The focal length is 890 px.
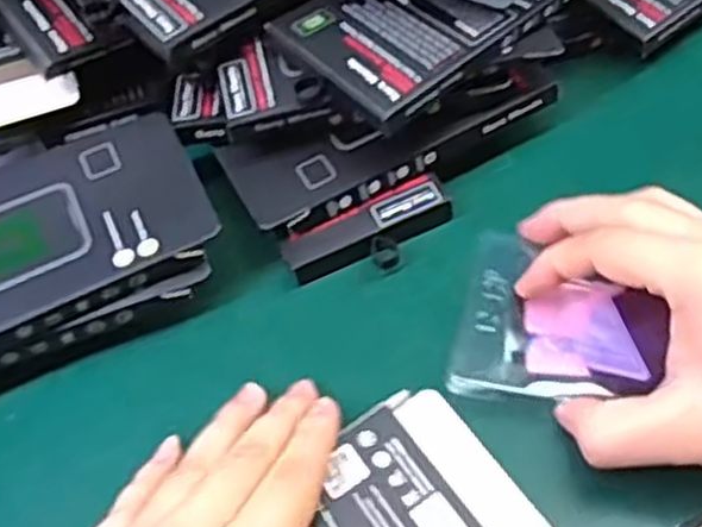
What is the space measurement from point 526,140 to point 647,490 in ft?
0.56

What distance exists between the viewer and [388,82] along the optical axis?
35.3 centimetres

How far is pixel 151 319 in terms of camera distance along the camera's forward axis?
0.37 metres

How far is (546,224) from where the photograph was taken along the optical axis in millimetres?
358

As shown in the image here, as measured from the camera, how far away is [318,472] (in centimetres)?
31.3

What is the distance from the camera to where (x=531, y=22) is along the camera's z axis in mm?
379

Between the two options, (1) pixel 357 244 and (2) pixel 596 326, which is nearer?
(2) pixel 596 326

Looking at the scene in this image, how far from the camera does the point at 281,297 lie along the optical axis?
0.38 m

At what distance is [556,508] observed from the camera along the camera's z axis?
322 mm

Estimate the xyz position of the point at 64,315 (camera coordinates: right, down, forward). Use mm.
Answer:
(-107, 18, 354)

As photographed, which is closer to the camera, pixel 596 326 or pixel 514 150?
pixel 596 326

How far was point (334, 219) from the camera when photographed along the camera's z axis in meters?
0.39

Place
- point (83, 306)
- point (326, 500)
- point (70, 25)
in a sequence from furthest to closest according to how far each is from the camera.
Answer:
point (70, 25)
point (83, 306)
point (326, 500)

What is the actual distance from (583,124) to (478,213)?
0.07 m

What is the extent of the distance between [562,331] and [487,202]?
80 millimetres

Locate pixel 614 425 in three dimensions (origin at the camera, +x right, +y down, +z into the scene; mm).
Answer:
(90, 55, 305)

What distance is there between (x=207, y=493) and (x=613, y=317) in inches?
6.43

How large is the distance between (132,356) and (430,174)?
5.72 inches

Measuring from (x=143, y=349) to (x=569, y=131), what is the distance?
0.22 meters

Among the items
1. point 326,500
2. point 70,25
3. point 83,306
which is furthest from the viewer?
point 70,25

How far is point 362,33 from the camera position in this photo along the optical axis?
1.223 feet

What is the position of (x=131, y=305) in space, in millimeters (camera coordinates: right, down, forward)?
(-85, 15, 363)
